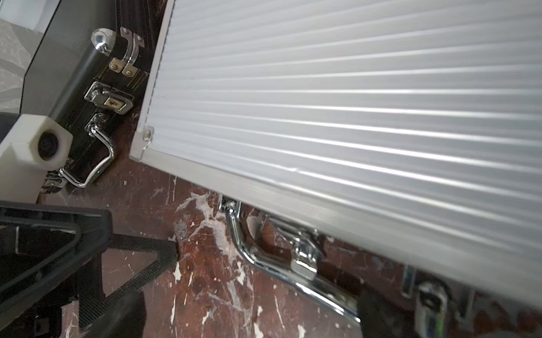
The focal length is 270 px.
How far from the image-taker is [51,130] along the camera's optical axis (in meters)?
0.180

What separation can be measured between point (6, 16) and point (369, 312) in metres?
0.594

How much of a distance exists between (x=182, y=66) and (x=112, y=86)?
0.150m

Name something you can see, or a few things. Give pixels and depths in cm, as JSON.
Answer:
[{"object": "latch", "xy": [427, 307], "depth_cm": 11.3}]

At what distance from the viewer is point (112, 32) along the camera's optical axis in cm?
21.5

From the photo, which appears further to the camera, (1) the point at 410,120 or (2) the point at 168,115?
(2) the point at 168,115

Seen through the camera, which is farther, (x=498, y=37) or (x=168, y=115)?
(x=168, y=115)

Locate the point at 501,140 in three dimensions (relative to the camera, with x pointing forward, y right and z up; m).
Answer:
(0.069, 0.055, 0.007)

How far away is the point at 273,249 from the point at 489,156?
0.380 feet

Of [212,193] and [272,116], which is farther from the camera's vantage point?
[212,193]

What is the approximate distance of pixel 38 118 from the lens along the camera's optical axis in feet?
0.571

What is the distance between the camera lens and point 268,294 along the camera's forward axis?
160 millimetres

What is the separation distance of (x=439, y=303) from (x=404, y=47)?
9.0 centimetres

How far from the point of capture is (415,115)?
0.259 feet

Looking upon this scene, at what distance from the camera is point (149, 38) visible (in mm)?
249

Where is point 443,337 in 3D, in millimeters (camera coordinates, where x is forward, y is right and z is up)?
(113, 66, -60)

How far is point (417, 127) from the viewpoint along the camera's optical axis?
79 mm

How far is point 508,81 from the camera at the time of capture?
69 mm
